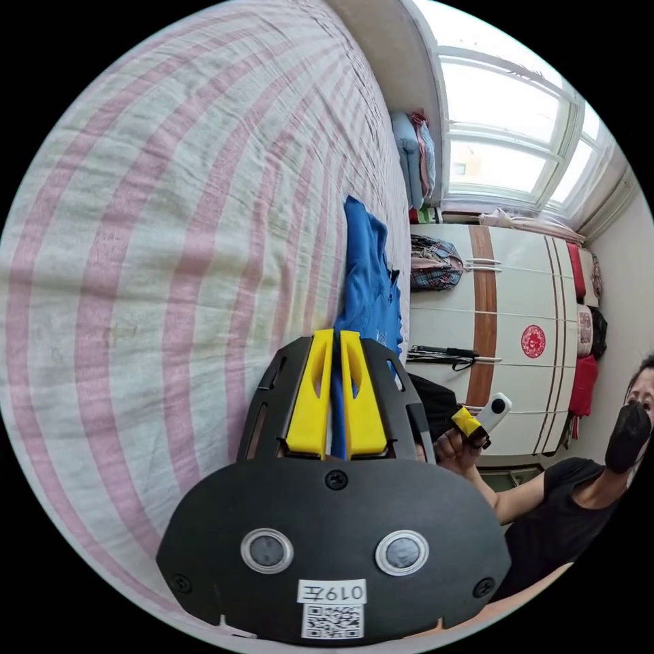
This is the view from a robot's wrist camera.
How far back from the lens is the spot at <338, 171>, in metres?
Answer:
It's about 0.19 m away.
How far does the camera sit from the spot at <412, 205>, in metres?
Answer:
Looks like 1.23 m.
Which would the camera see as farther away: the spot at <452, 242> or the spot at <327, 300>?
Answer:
The spot at <452, 242> lies farther out.
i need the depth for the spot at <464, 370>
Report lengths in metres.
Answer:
The spot at <464, 370> sits about 1.57 m away.
